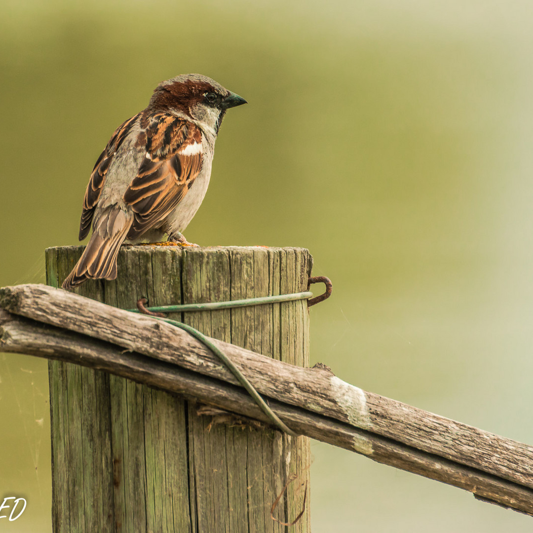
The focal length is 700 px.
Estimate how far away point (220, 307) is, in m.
0.281
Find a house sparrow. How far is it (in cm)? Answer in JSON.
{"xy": [152, 173], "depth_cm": 36.8}
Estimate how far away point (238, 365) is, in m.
0.264
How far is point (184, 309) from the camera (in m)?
0.276
